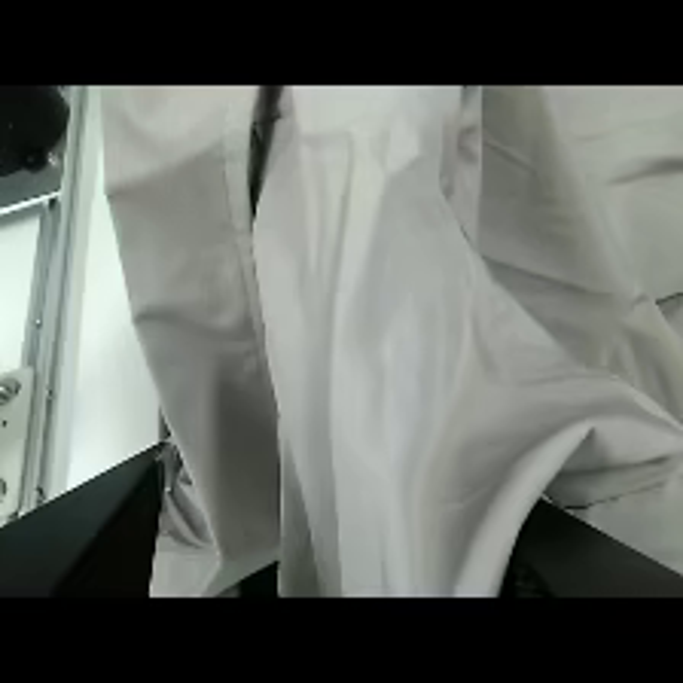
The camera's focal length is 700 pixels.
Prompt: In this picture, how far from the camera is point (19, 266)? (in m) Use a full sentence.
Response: Point (19, 266) has a depth from the camera of 0.57 metres.

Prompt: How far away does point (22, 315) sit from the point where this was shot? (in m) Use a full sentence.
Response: The depth of point (22, 315) is 0.53 metres.

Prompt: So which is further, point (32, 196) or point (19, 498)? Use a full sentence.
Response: From the camera's viewpoint, the farther of point (32, 196) and point (19, 498) is point (32, 196).

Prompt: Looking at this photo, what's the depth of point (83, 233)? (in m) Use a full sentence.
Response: In this image, the depth of point (83, 233) is roughly 0.57 metres.

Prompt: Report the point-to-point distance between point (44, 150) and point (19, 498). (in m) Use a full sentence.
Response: The segment joining point (44, 150) and point (19, 498) has a length of 0.32 metres.

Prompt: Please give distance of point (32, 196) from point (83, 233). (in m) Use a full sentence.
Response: The real-world distance between point (32, 196) and point (83, 233) is approximately 0.07 metres.

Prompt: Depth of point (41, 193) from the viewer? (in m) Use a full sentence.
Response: Point (41, 193) is at a depth of 0.59 metres.

